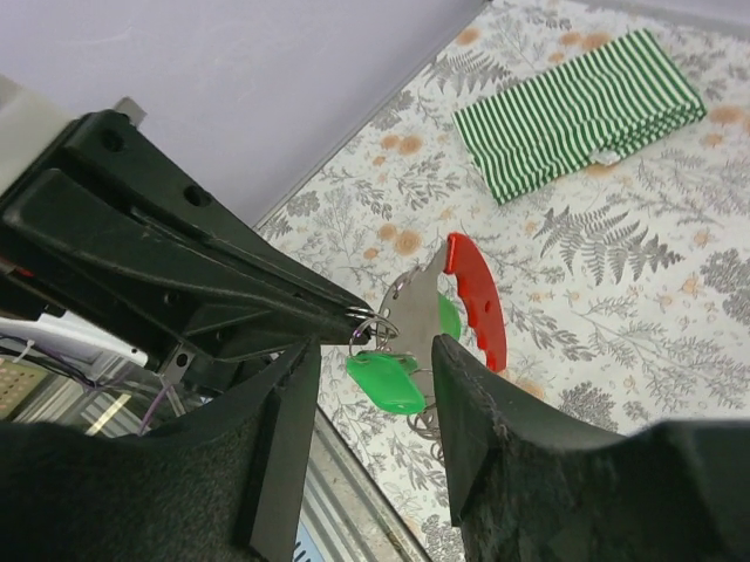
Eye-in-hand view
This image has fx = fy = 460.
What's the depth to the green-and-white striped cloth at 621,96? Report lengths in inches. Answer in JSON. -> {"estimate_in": 23}
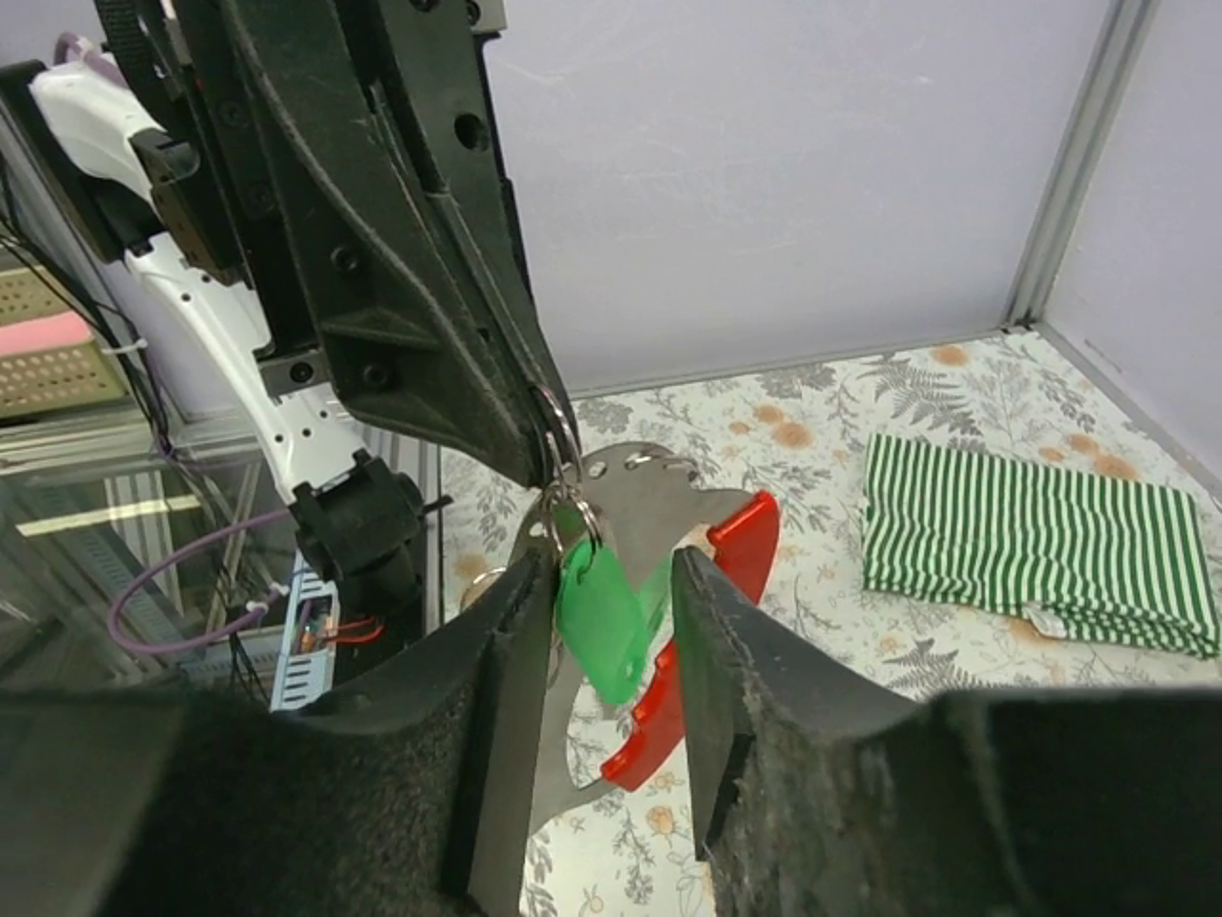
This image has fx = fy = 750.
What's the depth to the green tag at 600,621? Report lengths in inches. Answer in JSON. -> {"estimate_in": 6}
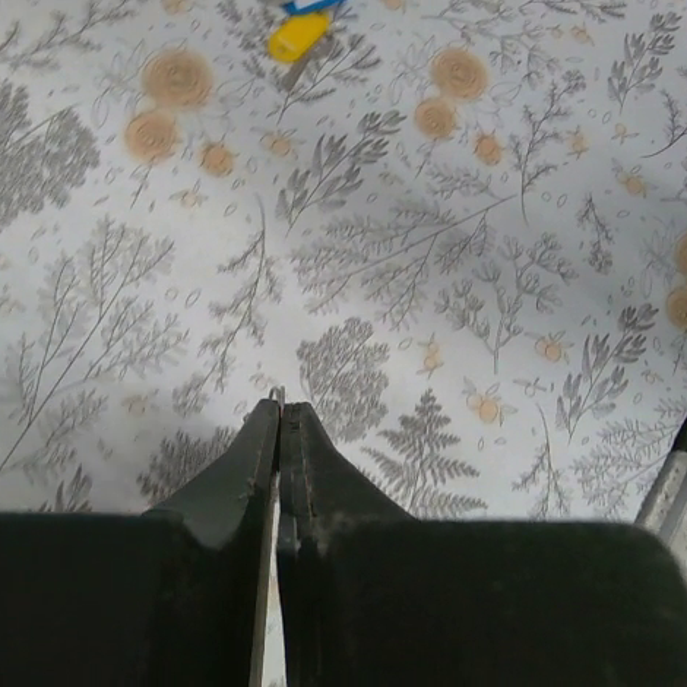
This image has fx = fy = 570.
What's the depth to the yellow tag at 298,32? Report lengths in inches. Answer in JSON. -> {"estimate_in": 14}
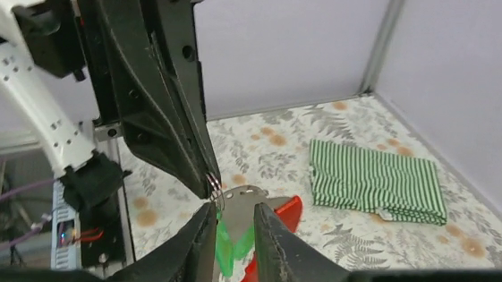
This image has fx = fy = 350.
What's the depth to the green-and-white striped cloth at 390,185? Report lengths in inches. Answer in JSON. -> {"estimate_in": 29}
